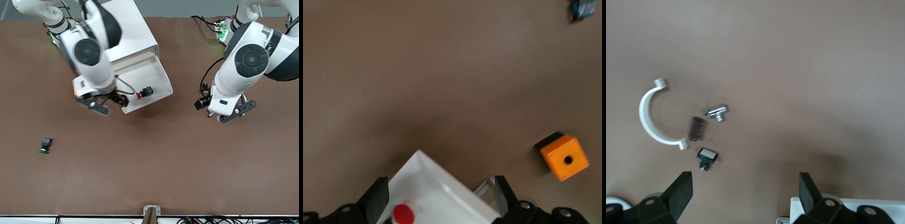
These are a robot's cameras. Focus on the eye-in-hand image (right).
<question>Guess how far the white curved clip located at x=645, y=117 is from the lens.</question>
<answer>19.4in</answer>
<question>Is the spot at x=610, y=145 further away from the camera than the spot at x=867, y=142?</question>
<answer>Yes</answer>
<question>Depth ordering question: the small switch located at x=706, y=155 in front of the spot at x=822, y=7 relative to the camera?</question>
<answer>No</answer>
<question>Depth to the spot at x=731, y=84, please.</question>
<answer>18.1in</answer>
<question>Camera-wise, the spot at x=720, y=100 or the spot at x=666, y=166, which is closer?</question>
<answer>The spot at x=720, y=100</answer>
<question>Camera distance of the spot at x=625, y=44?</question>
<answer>18.0in</answer>
